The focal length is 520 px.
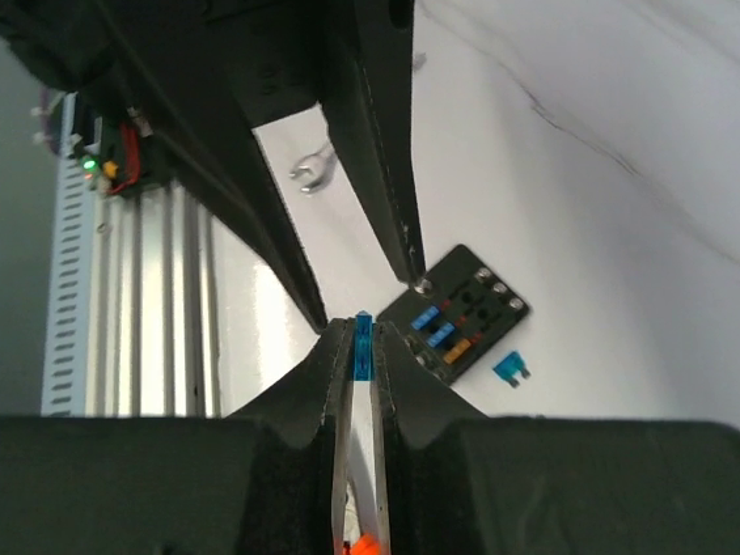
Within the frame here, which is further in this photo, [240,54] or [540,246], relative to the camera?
[540,246]

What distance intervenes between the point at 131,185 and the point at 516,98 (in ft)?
1.076

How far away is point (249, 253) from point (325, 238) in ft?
0.209

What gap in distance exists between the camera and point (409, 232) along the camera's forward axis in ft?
0.506

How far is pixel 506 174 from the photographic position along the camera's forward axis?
374 mm

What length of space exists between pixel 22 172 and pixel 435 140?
40.9 centimetres

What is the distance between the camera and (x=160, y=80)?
0.114 m

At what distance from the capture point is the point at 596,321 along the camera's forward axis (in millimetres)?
330

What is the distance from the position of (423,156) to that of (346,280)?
0.113 metres

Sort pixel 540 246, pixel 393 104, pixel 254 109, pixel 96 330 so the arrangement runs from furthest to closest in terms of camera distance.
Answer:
pixel 96 330 > pixel 540 246 > pixel 254 109 > pixel 393 104

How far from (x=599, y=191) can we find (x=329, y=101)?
0.256m

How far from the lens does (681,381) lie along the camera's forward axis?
308 mm

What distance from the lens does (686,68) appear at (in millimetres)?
363

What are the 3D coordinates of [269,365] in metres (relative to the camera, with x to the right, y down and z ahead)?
(-0.073, 0.064, 0.376)

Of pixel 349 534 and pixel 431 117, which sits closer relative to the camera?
pixel 349 534

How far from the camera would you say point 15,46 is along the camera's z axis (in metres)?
0.364

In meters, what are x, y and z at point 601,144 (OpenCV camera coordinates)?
(0.165, -0.095, 0.362)

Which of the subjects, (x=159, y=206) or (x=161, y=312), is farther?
(x=159, y=206)

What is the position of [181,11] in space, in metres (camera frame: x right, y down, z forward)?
(-0.041, -0.058, 0.109)

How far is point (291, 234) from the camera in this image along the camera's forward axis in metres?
0.143

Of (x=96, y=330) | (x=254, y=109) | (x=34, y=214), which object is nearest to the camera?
(x=254, y=109)

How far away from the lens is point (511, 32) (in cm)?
40.8

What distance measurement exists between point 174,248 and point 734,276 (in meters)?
0.404
